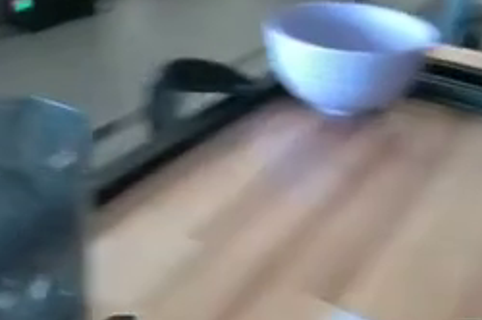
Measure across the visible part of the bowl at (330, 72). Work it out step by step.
True size ~ 14.4 cm
Opposite edges: (268, 59), (423, 59)
Size in pixels = 423 - 268 = 155 px
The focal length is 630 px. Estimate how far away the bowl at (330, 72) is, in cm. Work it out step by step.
Distance from the camera = focal length * true size / size in pixels = 630 * 14.4 / 155 = 58.5 cm
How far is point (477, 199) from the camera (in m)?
0.521
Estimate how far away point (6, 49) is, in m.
3.183
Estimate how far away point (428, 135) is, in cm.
62.5
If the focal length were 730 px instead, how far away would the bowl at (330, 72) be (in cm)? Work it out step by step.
Distance from the camera = focal length * true size / size in pixels = 730 * 14.4 / 155 = 67.8 cm
